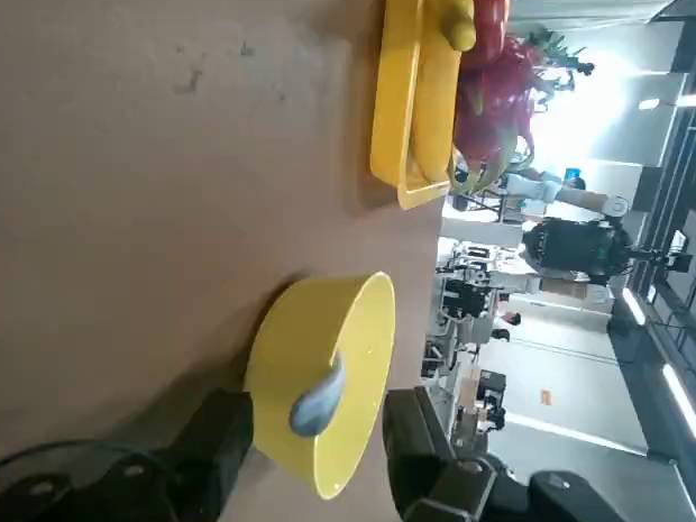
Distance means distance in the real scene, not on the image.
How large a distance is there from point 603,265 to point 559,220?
0.29 meters

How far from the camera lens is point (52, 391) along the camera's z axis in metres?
0.12

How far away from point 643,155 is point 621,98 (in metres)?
0.76

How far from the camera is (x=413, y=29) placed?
0.28 metres

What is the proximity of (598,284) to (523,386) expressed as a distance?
158.88 inches

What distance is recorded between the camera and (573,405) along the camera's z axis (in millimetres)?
5421

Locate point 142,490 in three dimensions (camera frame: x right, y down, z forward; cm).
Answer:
(-4.3, 4.7, 8.9)

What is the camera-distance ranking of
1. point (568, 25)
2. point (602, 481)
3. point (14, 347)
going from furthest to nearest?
point (568, 25) > point (602, 481) > point (14, 347)

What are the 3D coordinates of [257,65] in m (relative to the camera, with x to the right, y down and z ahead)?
(-0.037, -0.079, 0.176)

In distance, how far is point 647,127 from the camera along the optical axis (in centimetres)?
530.0

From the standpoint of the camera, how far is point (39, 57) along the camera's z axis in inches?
3.90

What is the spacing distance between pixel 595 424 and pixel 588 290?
13.161 feet

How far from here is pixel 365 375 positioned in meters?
0.28

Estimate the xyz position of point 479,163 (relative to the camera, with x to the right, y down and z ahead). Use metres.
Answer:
(0.129, -0.096, 0.426)

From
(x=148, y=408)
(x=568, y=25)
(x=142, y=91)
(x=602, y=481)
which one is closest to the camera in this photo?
(x=142, y=91)

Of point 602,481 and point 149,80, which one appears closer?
point 149,80

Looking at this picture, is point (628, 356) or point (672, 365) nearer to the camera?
point (672, 365)

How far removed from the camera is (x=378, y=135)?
31.0cm

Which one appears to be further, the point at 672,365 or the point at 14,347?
the point at 672,365

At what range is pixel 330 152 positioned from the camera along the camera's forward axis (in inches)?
10.10

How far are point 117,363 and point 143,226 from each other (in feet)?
0.14

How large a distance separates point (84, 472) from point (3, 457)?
28 mm

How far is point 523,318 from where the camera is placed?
665.2 cm
